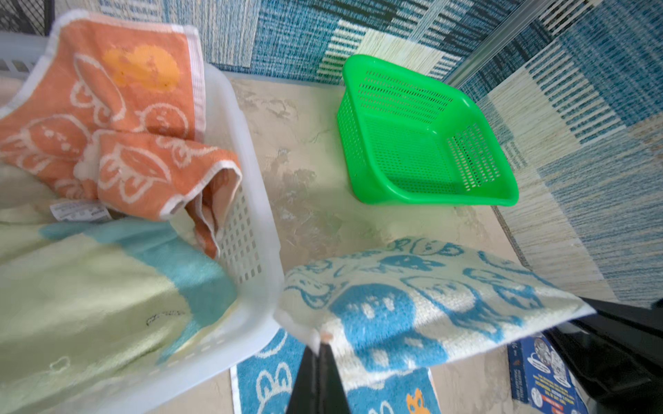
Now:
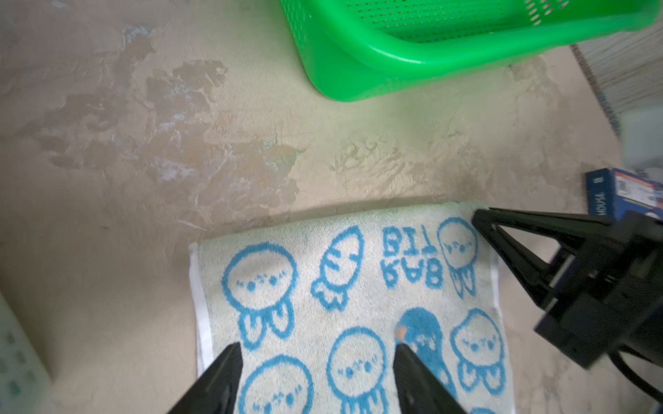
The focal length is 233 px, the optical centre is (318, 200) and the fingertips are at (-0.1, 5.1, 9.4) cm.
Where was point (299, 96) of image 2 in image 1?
[347, 196]
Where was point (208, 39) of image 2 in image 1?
[310, 161]
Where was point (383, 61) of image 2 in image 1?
[390, 192]
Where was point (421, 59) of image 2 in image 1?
[407, 197]
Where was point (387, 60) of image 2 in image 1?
[392, 192]
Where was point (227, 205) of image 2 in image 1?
[308, 238]
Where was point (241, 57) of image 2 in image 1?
[323, 172]
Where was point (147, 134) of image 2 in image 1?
[279, 195]
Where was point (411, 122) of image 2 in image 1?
[399, 223]
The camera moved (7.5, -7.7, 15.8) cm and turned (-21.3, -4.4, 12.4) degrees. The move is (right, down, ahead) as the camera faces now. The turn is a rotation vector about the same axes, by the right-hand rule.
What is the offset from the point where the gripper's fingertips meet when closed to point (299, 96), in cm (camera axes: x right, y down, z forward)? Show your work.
Match in image 1: (347, 196)
Lens distortion: small
Without the rotation = (347, 196) rotated by (21.3, 4.4, -12.4) degrees = (357, 95)
Shift in x = 357 - 299 = 58 px
Pixels from centre = 357 - 318 = 39 px
Depth = (focal length × move right - pixels from centre × move ahead) / shift = (233 × 7.5 - 39 × 15.8) / 58 = (1747.5 - 616.2) / 58 = 1131.3 / 58 = 19.5 cm
Right of the camera ≈ -1.6 cm
Down from the camera ≈ -8.1 cm
Offset = (right, down, depth) - fingertips = (-1.6, -8.1, 19.5) - (-0.1, 5.1, 9.4) = (-1.5, -13.2, 10.1) cm
Is that point where the fingertips would close? no
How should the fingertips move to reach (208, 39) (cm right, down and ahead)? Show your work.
Match in image 1: (310, 161)
Lens distortion: small
Without the rotation = (310, 161) rotated by (21.3, 4.4, -12.4) degrees = (308, 63)
Shift in x = 308 - 208 = 100 px
Pixels from centre = 308 - 318 = -10 px
Depth = (focal length × move right - pixels from centre × move ahead) / shift = (233 × 7.5 - (-10) × 15.8) / 100 = (1747.5 - (-158)) / 100 = 1905.5 / 100 = 19.1 cm
Right of the camera ≈ -9.0 cm
Down from the camera ≈ -12.3 cm
Offset = (right, down, depth) - fingertips = (-9.0, -12.3, 19.1) - (-0.1, 5.1, 9.4) = (-8.9, -17.4, 9.7) cm
Is that point where the fingertips would close? no
